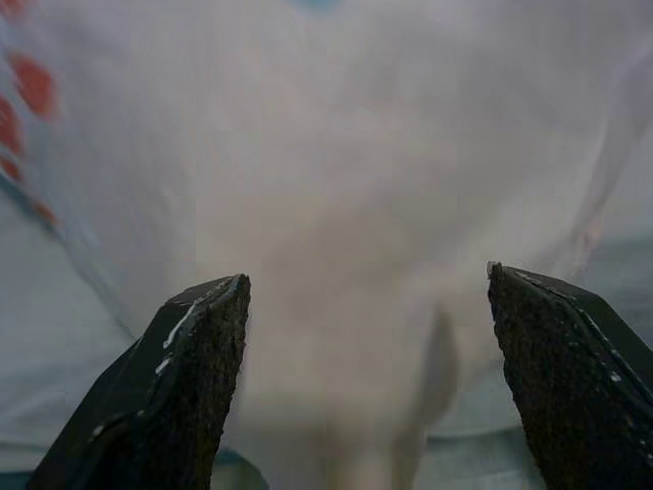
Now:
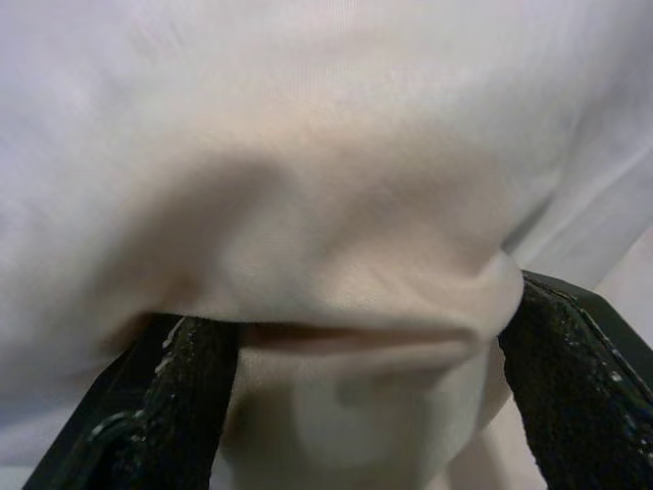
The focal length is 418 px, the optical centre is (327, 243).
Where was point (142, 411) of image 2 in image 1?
on the gripper
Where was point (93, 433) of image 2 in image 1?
on the gripper
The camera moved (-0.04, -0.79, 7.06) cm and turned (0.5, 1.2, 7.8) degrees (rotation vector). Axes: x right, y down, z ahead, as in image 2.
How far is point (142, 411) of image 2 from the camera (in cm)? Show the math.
Match in image 1: it moves with the camera, so can't triangulate
Depth ≈ 5.9 cm
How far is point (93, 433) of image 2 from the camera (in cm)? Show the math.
Match in image 1: it moves with the camera, so can't triangulate
Depth ≈ 5.8 cm
